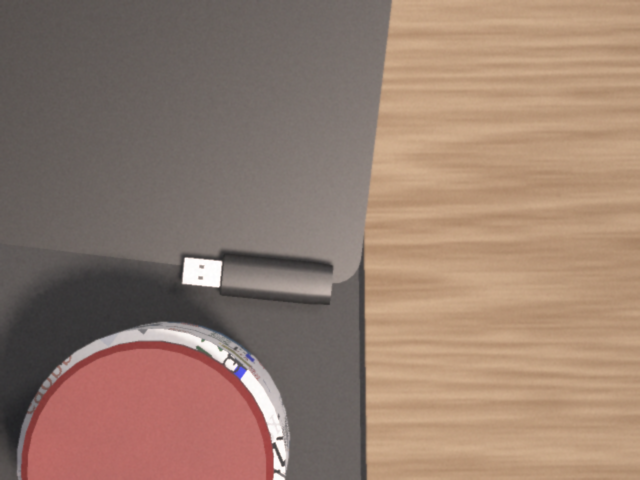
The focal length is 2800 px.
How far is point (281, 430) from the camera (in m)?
0.78
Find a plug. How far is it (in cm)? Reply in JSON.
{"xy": [263, 278], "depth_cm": 87.6}
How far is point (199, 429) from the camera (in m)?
0.76
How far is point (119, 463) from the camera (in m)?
0.76
